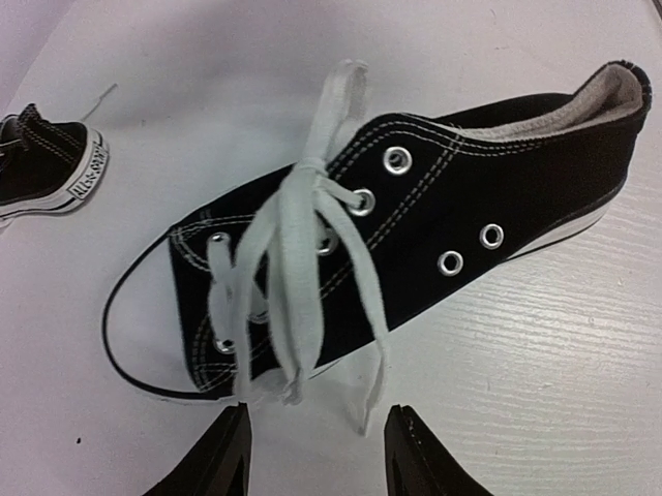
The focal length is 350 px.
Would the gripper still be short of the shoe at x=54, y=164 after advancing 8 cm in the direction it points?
Yes

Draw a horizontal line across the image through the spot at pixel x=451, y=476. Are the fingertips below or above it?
Above

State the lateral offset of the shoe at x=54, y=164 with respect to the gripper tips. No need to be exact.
Left 7 in

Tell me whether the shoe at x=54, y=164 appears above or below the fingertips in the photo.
Above

